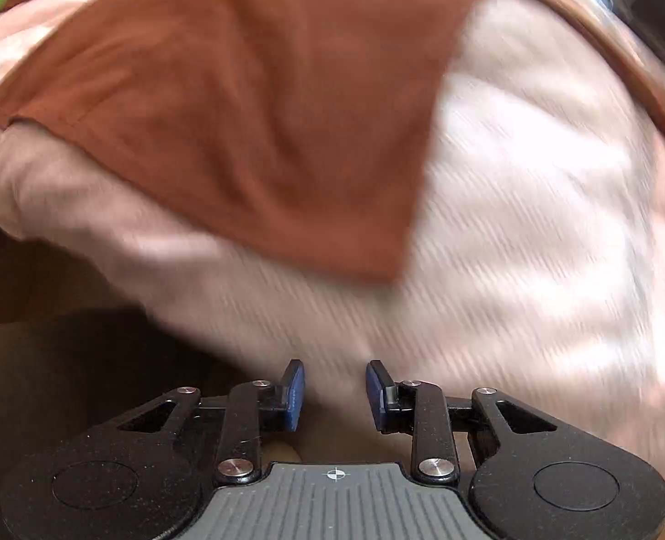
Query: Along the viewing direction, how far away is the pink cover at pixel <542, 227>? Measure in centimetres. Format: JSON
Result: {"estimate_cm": 15}
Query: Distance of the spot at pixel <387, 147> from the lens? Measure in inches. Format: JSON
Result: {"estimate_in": 6}
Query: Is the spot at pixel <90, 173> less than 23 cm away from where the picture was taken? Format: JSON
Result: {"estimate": true}
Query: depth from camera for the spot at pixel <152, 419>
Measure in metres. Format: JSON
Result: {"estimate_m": 0.07}
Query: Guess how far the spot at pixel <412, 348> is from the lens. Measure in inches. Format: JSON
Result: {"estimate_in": 5}
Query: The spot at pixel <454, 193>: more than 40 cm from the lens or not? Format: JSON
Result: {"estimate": false}
